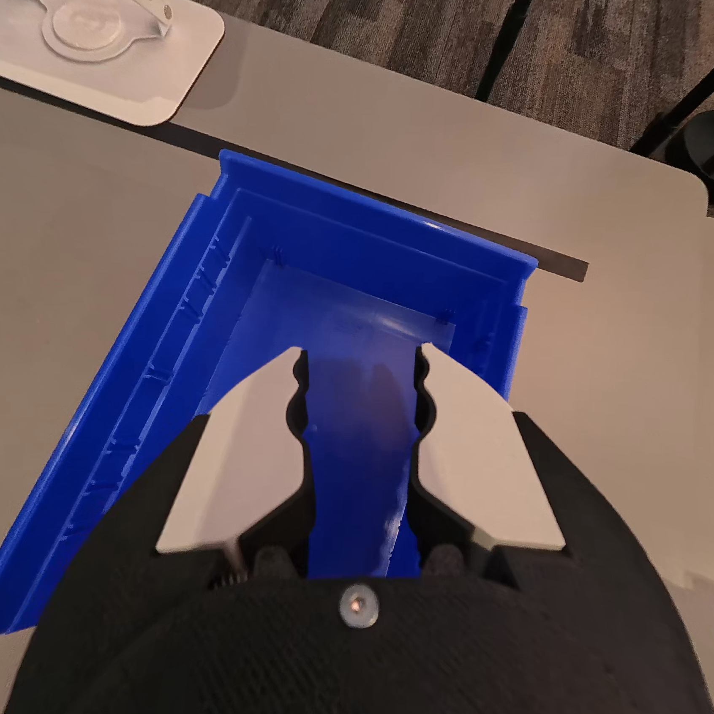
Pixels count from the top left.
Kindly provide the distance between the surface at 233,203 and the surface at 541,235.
Approximately 29.2 centimeters.
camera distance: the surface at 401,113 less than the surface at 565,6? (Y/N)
Y.
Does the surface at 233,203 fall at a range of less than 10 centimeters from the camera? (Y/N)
N.
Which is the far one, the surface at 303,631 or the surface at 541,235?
The surface at 541,235.
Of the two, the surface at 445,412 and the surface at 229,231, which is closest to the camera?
The surface at 445,412.
